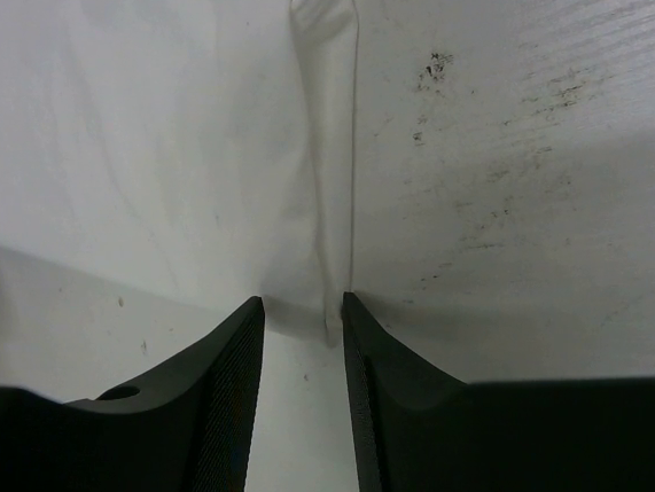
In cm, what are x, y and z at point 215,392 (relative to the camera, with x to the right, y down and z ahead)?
(-2.1, 2.7, 8.2)

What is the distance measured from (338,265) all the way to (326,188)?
2.6 centimetres

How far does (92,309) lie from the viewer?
25.7cm

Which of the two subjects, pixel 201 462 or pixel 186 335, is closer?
pixel 201 462

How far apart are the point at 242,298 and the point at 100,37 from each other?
0.428ft

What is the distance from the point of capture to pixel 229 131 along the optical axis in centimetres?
16.3

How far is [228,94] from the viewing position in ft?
0.52

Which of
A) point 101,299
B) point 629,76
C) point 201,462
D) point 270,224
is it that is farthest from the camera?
point 101,299

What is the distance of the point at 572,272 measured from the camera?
0.11 metres

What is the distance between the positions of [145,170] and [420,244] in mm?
130

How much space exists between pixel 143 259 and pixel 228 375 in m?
0.14

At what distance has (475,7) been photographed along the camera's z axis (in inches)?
4.28

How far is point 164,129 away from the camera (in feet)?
0.60

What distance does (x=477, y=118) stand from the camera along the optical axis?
115 mm

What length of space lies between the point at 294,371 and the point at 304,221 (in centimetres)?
6.0

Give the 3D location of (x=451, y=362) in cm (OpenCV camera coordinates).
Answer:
(3.7, 3.5, 13.6)

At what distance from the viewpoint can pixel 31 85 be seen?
236 millimetres

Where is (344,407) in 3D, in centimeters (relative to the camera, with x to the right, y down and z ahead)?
(0.6, 5.9, 16.4)

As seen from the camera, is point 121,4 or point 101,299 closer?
point 121,4

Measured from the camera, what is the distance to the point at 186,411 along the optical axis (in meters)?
0.07

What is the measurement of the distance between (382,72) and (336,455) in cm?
13.8

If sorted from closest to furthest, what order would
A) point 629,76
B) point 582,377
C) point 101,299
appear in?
point 629,76
point 582,377
point 101,299

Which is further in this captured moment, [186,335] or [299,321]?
[186,335]
